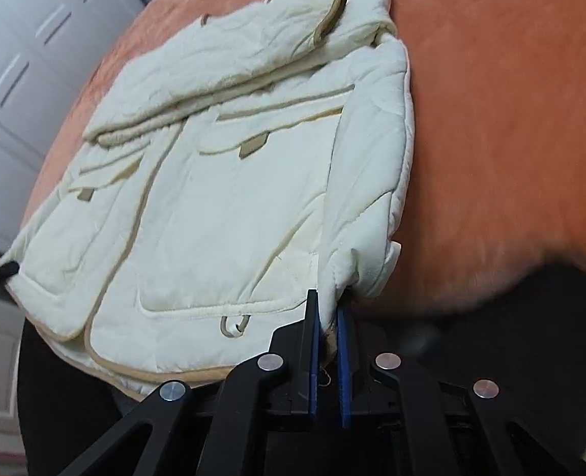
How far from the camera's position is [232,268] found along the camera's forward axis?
20.8 cm

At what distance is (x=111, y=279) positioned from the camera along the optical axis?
27.1cm

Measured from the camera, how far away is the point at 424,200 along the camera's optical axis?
8.04 inches

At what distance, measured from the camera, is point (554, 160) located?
0.170 m

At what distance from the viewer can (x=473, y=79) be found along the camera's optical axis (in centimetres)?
22.3

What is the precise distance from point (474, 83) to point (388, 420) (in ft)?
0.910

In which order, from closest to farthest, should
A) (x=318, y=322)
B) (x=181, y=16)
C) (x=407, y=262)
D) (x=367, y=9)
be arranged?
(x=318, y=322) < (x=407, y=262) < (x=367, y=9) < (x=181, y=16)

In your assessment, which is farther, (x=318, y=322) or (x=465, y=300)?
(x=465, y=300)

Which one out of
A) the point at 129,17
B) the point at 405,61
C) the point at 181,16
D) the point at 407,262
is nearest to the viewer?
the point at 407,262

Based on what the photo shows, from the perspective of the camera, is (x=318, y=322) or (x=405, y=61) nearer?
(x=318, y=322)

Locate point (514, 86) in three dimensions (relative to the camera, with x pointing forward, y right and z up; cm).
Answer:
(20.4, 19.2, 13.4)

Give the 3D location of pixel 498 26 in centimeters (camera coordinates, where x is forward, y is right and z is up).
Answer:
(23.6, 22.3, 23.7)

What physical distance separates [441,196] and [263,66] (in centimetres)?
21.6

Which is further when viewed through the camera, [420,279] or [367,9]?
[367,9]

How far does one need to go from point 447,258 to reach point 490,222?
0.039 metres

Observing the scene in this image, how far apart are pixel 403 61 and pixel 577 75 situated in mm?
186

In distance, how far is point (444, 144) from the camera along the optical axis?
8.39 inches

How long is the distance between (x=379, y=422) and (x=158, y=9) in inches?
45.90

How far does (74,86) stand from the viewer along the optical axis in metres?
1.169

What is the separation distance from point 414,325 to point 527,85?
23.2 centimetres

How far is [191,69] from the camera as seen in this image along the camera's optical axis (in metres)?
0.313

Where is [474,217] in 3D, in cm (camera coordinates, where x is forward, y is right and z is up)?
(18.5, 12.1, 1.3)

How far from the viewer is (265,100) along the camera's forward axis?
28.8 cm
